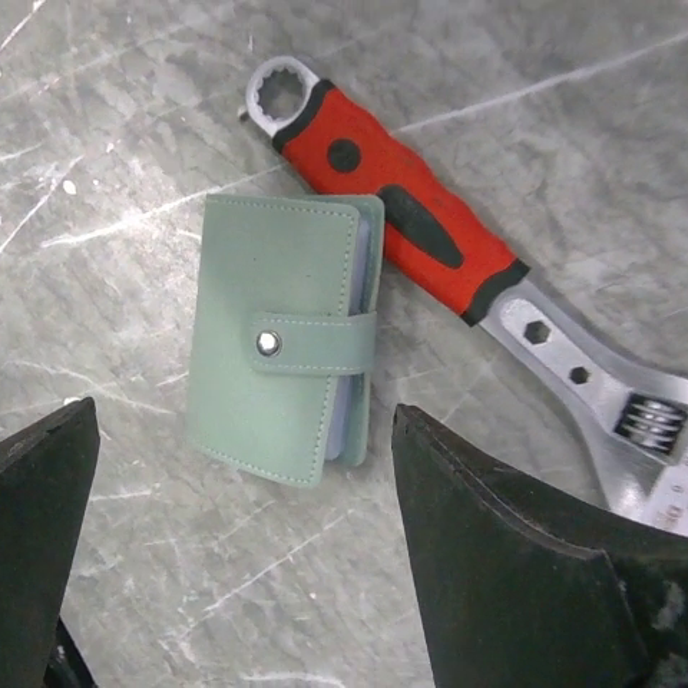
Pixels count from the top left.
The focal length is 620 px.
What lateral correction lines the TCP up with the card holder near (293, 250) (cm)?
1.6 to the right
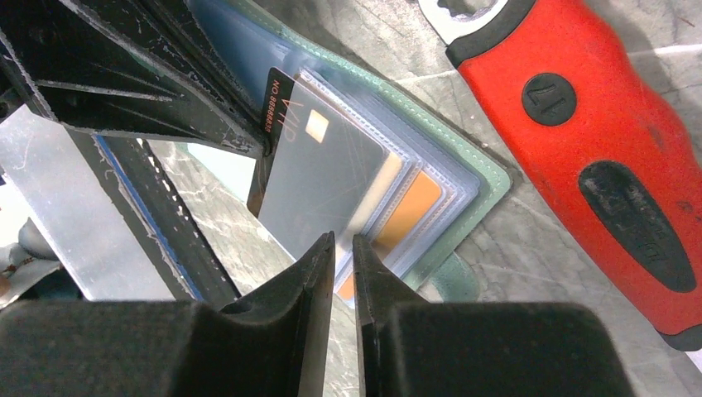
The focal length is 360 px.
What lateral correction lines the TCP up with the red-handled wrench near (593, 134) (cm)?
6.5 to the right
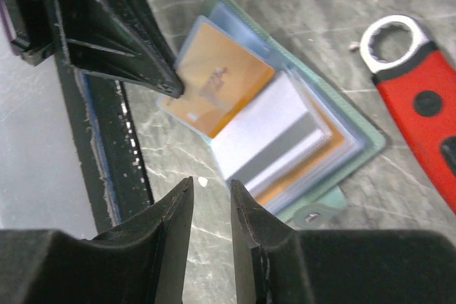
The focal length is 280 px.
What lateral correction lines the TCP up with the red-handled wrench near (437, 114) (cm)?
11.9 to the right
